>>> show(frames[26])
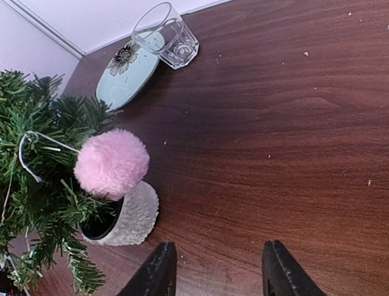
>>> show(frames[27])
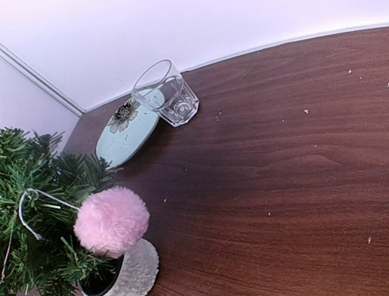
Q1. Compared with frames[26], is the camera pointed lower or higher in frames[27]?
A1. Higher

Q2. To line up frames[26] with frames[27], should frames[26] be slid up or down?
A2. Down

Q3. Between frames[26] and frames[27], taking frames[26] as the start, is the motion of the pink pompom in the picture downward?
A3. Yes

